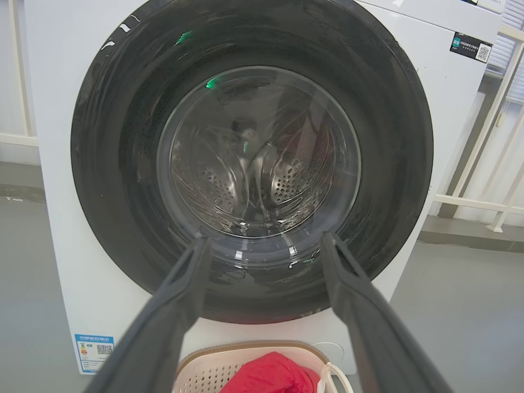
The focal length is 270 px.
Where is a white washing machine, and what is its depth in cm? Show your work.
Position in the image: (242, 116)
Endpoints: (45, 186), (437, 186)
Size in the image = 437 − 45 = 392 px
Real size ≈ 57.0 cm
Distance = focal length × real size / size in the image = 270 × 57.0 / 392 = 39.3 cm
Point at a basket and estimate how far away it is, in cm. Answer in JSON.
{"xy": [210, 365], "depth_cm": 46.1}
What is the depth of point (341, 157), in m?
0.389
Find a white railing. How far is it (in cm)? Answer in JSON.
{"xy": [5, 137], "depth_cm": 91.9}
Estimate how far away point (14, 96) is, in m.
0.883
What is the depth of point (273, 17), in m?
0.283
